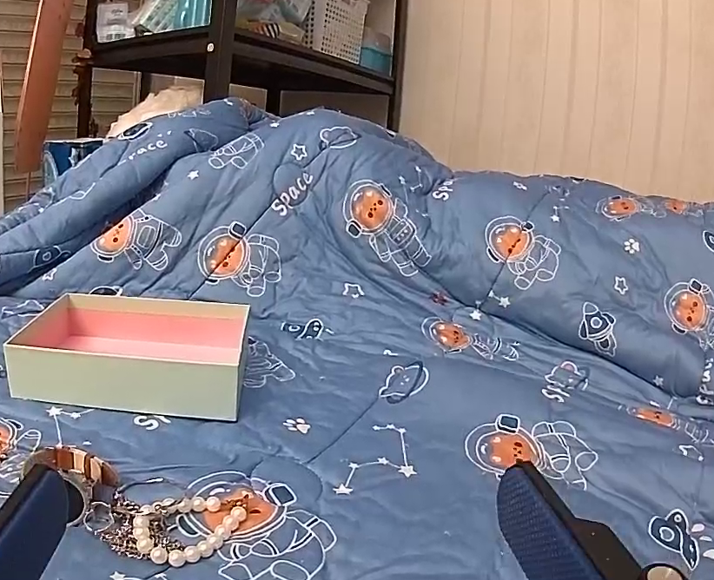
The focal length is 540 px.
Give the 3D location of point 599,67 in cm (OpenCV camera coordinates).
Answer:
(68.9, -61.1, 128.3)

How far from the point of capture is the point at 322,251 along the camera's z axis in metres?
0.688

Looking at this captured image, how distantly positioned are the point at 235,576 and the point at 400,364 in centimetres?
30.5

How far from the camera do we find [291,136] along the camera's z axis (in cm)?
70.0

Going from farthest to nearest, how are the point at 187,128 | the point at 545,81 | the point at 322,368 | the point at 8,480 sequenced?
the point at 545,81, the point at 187,128, the point at 322,368, the point at 8,480

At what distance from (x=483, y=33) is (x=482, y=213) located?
100.7 centimetres

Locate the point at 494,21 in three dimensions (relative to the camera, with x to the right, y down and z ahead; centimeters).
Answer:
(42.8, -78.7, 140.4)

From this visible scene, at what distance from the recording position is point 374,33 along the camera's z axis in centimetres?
148.6

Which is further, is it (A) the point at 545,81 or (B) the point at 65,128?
(B) the point at 65,128

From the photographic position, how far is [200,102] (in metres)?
1.039

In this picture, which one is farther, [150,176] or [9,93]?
[9,93]

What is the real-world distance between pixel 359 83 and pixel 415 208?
33.19 inches

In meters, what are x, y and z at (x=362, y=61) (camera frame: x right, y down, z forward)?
(0.032, -0.659, 1.447)

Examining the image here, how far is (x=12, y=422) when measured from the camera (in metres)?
0.340

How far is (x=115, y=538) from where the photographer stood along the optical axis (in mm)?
257

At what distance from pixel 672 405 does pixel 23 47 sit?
2.055 meters

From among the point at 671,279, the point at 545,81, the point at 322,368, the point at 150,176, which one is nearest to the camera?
the point at 322,368

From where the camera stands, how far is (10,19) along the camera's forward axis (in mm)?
1400

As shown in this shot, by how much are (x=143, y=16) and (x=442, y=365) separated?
1.066 m

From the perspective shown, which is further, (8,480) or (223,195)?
(223,195)

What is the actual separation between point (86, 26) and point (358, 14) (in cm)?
73.0

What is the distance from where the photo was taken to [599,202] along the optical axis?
0.733 m

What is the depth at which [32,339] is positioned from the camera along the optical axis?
0.419 meters
